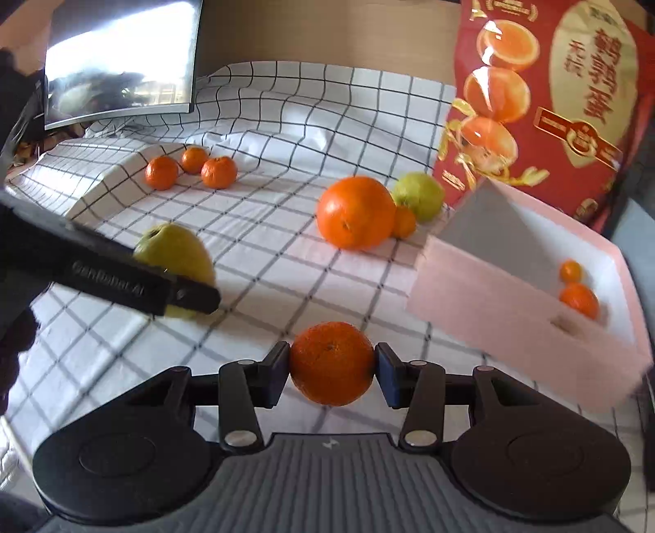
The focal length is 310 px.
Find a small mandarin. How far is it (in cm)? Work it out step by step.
Position in the image: (331, 362)
Edge pixels: (290, 364), (374, 364)
Apparent span = 374 - 290 = 84 px
Actual span: about 3.4 cm
Depth = focal length * actual span / apparent span = 310 * 3.4 / 84 = 12.5 cm
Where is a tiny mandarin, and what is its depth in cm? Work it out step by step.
Position in the image: (403, 221)
Edge pixels: (402, 239), (407, 207)
Apparent span = sqrt((407 - 402)^2 + (239 - 207)^2) = 32 px
Actual span: about 3.2 cm
Depth = focal length * actual span / apparent span = 310 * 3.2 / 32 = 31.0 cm
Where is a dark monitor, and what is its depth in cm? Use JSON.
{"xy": [119, 61], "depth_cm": 37.4}
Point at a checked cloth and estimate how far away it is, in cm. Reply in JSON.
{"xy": [266, 254], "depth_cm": 26.9}
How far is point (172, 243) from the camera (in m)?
0.16
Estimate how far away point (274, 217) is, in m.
0.32
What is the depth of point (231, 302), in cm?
22.2
